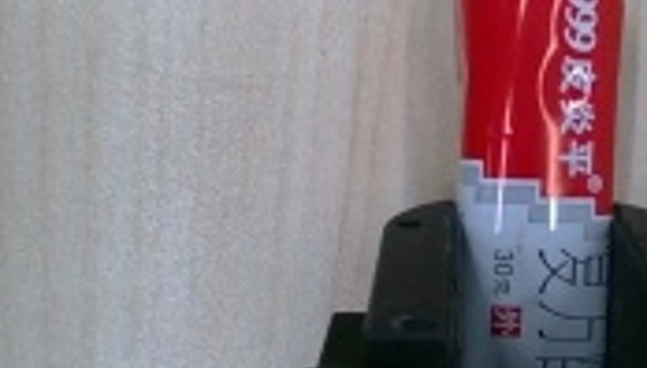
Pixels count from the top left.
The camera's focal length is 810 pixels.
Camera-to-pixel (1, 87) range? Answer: 12.0 cm
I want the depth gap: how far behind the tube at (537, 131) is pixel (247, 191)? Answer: 4.2 cm
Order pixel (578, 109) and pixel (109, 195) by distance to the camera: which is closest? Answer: pixel (578, 109)
